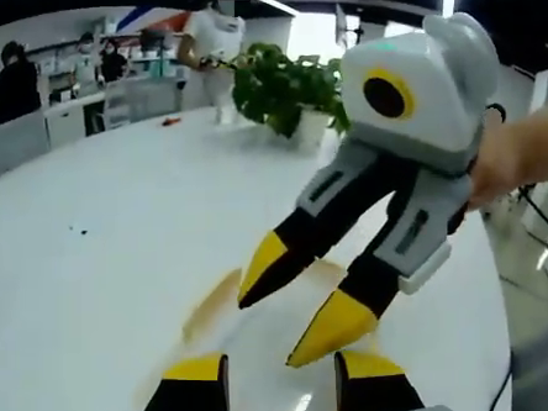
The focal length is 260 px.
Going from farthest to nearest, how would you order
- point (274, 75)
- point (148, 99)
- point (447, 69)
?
point (148, 99) → point (274, 75) → point (447, 69)

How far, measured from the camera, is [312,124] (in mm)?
646

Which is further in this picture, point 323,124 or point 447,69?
point 323,124

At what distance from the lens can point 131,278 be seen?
10.01 inches

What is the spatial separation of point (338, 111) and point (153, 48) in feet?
13.398

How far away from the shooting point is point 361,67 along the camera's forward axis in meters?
0.108

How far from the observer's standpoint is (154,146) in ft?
2.108

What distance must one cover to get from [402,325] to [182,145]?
0.645 metres

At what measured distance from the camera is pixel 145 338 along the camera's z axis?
194 millimetres

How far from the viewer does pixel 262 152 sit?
0.645 metres

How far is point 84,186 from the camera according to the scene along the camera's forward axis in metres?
0.427

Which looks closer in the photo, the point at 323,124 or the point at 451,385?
the point at 451,385

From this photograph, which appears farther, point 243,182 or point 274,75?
point 274,75

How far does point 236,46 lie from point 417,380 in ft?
5.692

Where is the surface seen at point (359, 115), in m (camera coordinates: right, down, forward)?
(0.047, -0.051, 0.135)

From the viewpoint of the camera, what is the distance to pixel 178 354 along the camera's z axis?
0.188m

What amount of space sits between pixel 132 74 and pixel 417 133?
452.9cm

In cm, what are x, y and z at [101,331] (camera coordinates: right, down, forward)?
(-16.7, 11.4, 18.9)

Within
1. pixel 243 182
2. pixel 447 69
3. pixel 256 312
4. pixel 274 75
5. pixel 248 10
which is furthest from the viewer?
pixel 248 10

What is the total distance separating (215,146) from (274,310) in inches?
20.45

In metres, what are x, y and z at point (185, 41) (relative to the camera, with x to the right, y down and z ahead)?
(-0.519, -0.978, 1.262)

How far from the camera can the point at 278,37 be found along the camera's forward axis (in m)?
4.800

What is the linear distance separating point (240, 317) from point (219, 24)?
1667mm
